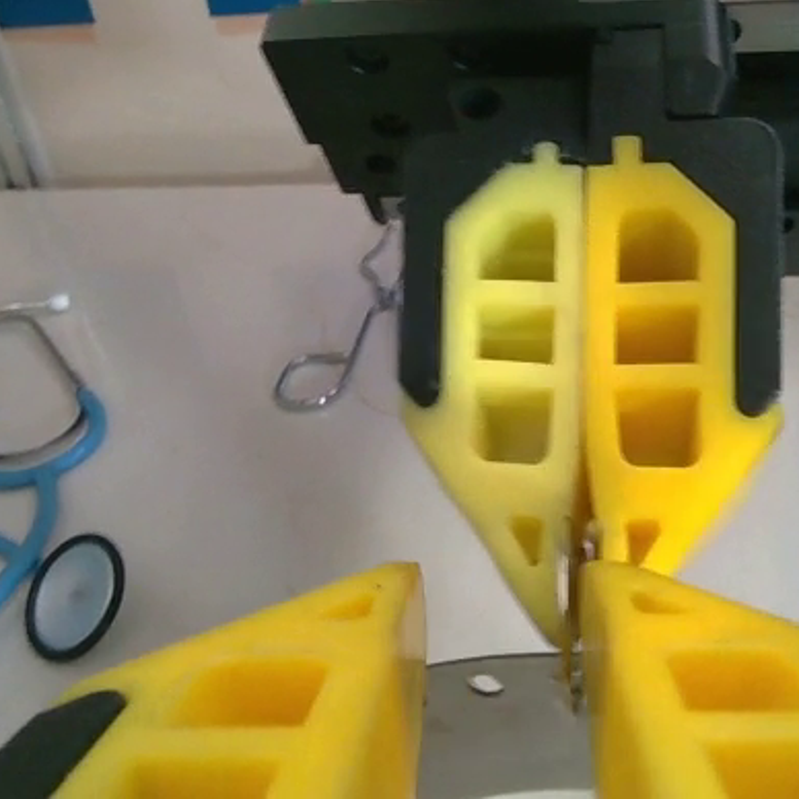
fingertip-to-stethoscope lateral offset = Left: 0.16 metres.
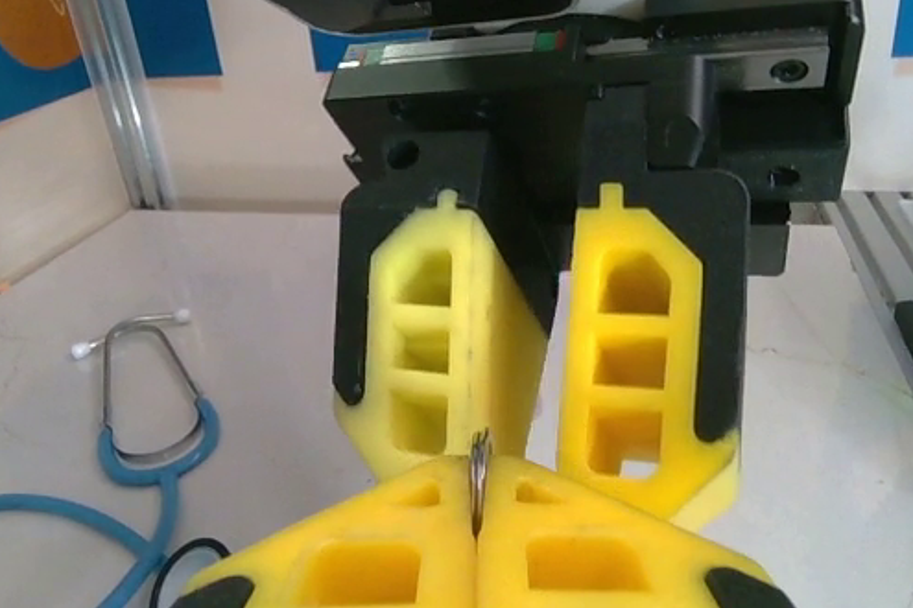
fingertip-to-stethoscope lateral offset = Left: 0.17 metres.
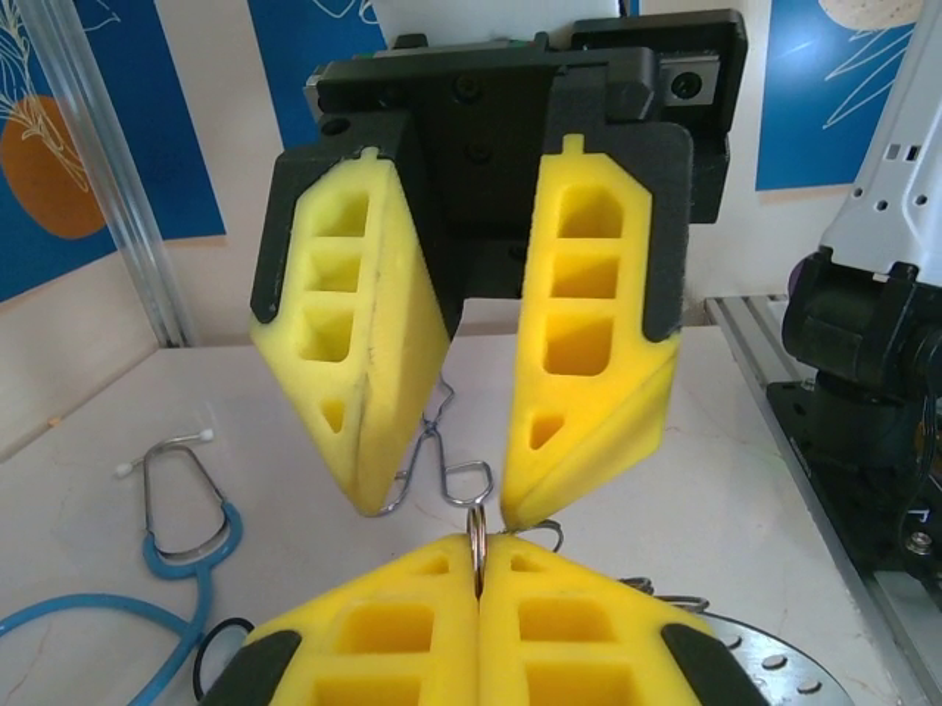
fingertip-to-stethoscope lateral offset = Left: 0.20 metres.
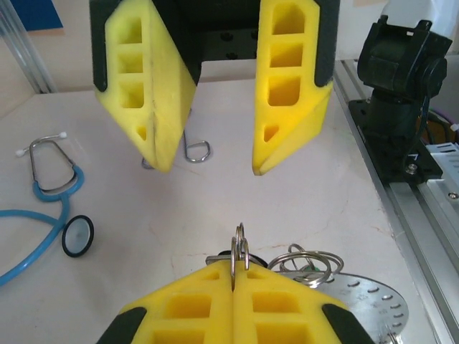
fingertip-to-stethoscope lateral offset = Left: 0.18 metres.
